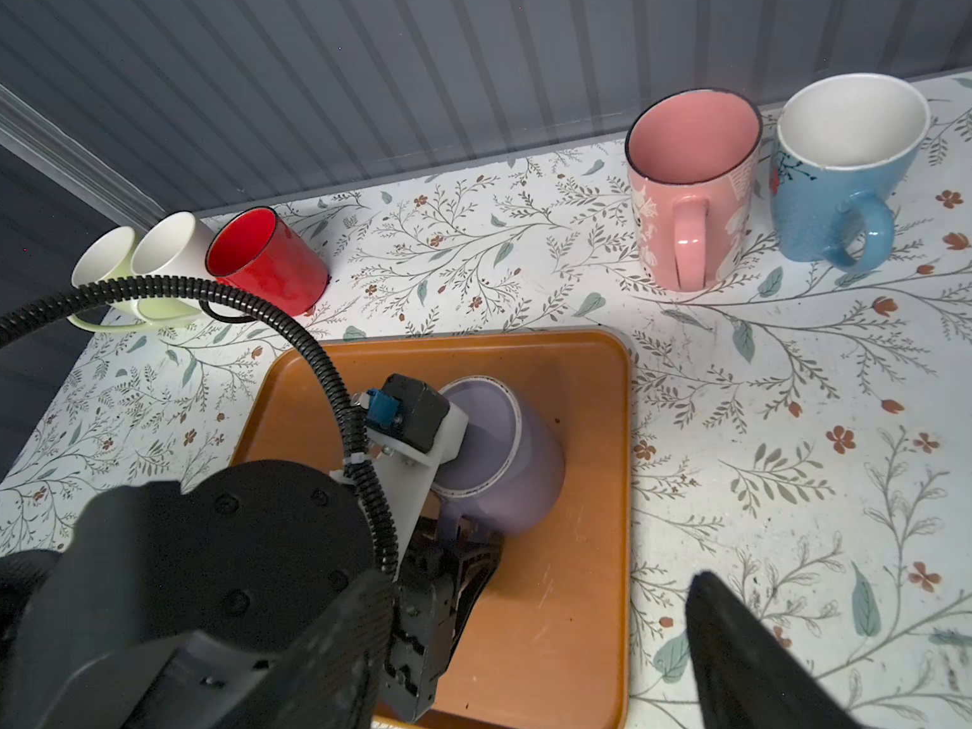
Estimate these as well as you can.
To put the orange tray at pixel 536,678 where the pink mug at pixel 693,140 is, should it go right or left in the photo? Right
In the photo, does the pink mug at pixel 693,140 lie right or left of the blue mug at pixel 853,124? Left
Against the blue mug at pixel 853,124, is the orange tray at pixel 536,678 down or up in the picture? Down
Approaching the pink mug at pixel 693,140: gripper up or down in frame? Up
